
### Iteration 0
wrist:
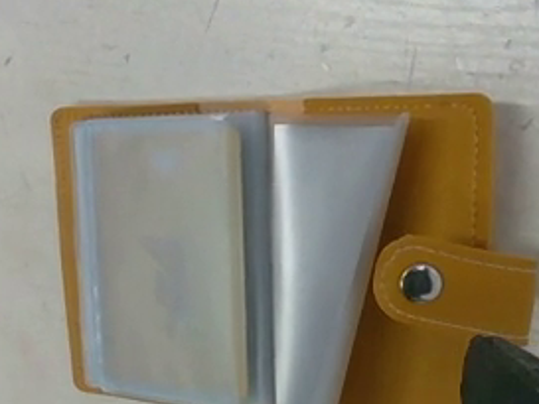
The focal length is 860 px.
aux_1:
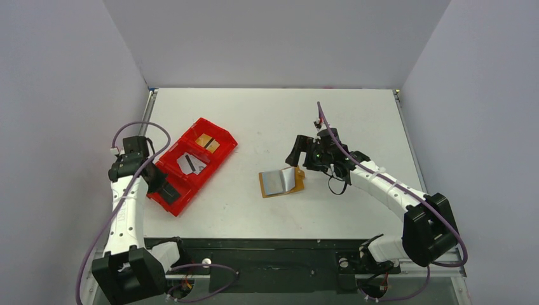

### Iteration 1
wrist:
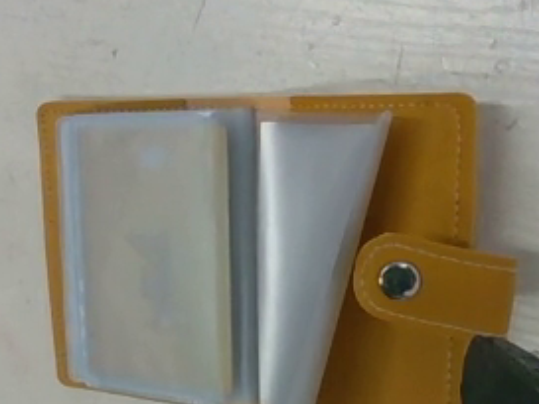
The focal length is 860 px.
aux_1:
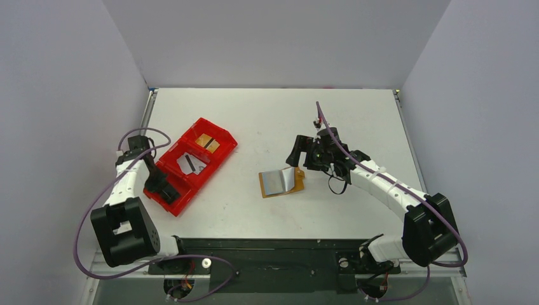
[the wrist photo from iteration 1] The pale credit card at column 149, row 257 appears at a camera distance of two hundred seventy-eight millimetres.
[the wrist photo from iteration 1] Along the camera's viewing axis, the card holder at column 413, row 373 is two hundred thirty-nine millimetres out.
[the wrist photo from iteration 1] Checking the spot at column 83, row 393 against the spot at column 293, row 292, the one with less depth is the spot at column 293, row 292.
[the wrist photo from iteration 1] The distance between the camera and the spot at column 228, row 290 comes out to two hundred sixty-six millimetres.
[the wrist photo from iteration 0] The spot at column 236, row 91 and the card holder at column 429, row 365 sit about one hundred five millimetres from each other.
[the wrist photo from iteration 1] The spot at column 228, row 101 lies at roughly two hundred seventy-four millimetres from the camera.
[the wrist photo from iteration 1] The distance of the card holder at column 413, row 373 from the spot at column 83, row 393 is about one hundred thirty-five millimetres.
